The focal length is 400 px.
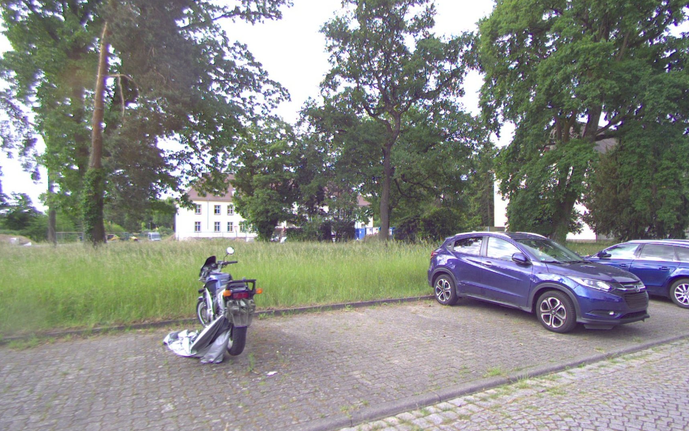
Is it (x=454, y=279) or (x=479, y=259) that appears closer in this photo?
(x=479, y=259)

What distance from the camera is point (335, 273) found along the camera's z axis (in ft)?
31.5

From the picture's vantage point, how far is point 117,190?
19221 millimetres

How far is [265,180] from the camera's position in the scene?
1943 inches

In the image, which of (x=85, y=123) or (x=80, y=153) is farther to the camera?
(x=80, y=153)

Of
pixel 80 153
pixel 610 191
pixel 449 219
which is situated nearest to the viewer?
pixel 80 153

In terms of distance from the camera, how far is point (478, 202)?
6735 cm

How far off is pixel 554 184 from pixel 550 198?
87 cm

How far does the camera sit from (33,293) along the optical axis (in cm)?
668

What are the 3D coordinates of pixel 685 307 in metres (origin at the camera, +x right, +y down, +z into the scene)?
(7.33, 1.90, 8.29)

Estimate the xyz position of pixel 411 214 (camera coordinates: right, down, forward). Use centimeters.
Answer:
(613, -7, 3585)

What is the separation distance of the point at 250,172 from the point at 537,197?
37.8 meters

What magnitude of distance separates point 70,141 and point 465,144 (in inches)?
925

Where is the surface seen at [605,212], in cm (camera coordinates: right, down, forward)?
(2721, -31, 4042)

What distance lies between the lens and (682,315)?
294 inches

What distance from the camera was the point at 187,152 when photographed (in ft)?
89.6

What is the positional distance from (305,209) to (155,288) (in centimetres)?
4179

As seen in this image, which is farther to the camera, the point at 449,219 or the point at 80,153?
the point at 449,219

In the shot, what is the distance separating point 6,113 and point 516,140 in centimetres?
4611

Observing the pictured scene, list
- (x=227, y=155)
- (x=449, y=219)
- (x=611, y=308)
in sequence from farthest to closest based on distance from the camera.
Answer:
(x=227, y=155) > (x=449, y=219) > (x=611, y=308)

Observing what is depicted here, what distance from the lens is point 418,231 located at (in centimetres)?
3359

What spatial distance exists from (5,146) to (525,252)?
4712 centimetres

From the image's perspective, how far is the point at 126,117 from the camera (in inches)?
769
